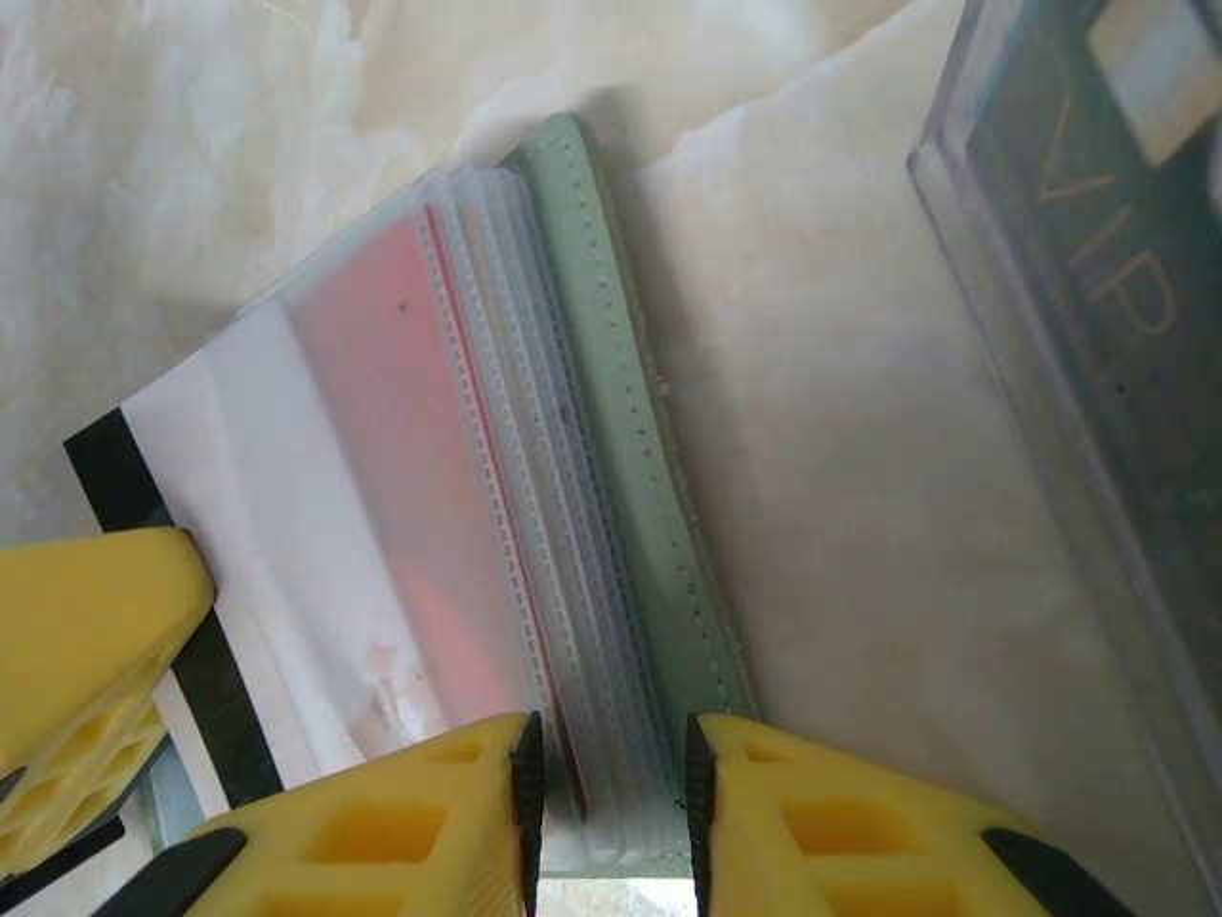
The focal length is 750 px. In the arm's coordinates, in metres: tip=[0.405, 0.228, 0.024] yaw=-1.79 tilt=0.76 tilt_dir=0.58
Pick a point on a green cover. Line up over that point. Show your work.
Green cover: at (694, 650)
Going straight down, the gripper lands at: (616, 750)
Error right in the picture ≈ 0.009 m
Error up in the picture ≈ 0.012 m
Picture right, in the arm's axes = (cos(yaw), sin(yaw)) = (cos(-1.79), sin(-1.79)) = (-0.217, -0.976)
Picture up, in the arm's axes = (-sin(yaw), cos(yaw)) = (0.976, -0.217)
Move = error right × picture right + error up × picture up = 0.009 × (-0.217, -0.976) + 0.012 × (0.976, -0.217) = (0.010, -0.011) m
Target = tip + move = (0.405, 0.228) + (0.010, -0.011) = (0.415, 0.217) m
Distance to move = √(0.010² + (-0.011)²) = 0.015 m
Lined up before moving (within 0.02 m)? 0.015 < 0.02, so yes
